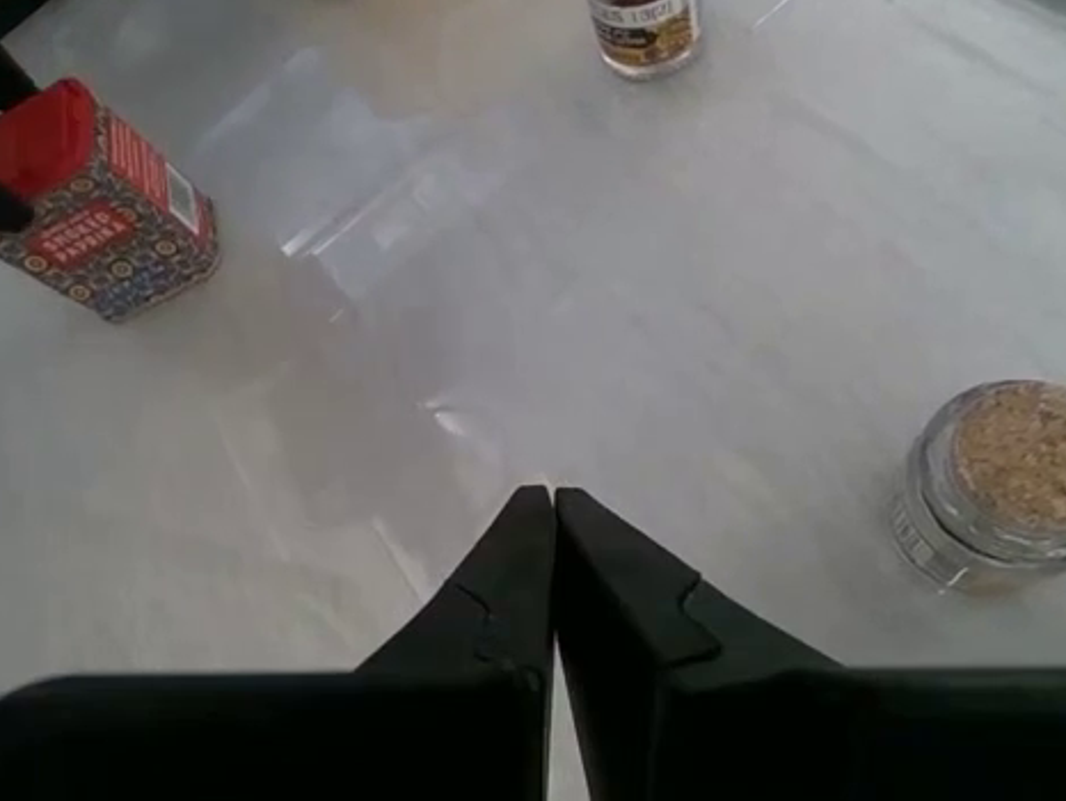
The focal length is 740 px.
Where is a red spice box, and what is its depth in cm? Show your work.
Pixel: (120, 243)
Endpoints: (27, 272), (144, 140)
Apparent size = sqrt((144 - 27)**2 + (272 - 140)**2) = 176 px
True size ~ 6.9 cm
Depth = focal length * true size / apparent size = 740 * 6.9 / 176 = 29.0 cm
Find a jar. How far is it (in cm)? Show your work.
Pixel: (1019, 500)
Endpoints: (979, 388), (1046, 576)
Apparent size = sqrt((1046 - 979)**2 + (576 - 388)**2) = 200 px
True size ~ 4.1 cm
Depth = focal length * true size / apparent size = 740 * 4.1 / 200 = 15.2 cm
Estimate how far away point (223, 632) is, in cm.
26.0
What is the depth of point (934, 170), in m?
0.237
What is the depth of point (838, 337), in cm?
22.8
